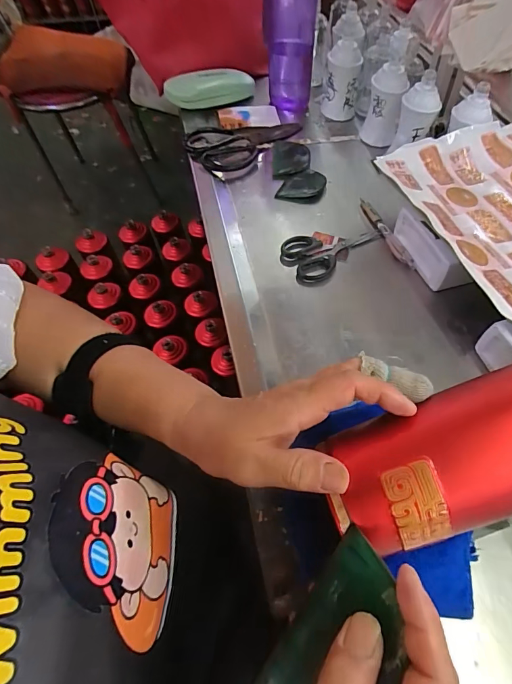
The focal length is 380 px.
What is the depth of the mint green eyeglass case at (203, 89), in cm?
62.3
